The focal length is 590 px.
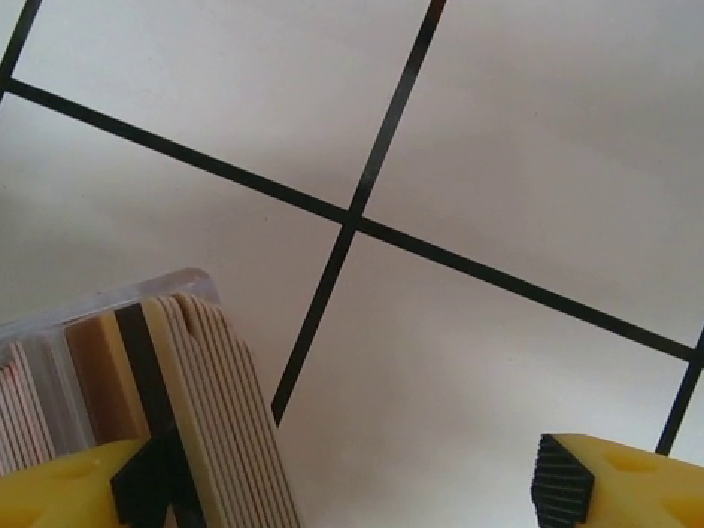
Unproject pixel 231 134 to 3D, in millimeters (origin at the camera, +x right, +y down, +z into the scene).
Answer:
(-32, -34, 154)

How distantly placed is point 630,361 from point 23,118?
0.173m

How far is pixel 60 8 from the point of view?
0.496ft

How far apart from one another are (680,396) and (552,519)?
0.092m

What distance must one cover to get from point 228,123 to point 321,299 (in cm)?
5.2

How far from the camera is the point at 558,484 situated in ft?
0.281

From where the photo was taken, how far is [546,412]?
158 mm

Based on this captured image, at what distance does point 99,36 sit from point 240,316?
8.3 centimetres

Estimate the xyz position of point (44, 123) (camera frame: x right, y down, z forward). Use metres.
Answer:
(-0.081, -0.037, 0.152)

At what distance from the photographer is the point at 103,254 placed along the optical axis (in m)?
0.153

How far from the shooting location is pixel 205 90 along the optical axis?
15.3cm

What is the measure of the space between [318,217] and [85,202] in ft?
0.201

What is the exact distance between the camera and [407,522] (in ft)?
0.516

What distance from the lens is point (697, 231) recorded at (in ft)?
0.521

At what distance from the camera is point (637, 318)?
0.521 feet

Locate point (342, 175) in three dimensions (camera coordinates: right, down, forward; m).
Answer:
(-0.003, -0.023, 0.155)

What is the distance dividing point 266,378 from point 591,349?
0.087 metres

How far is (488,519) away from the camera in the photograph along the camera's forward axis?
0.519 ft
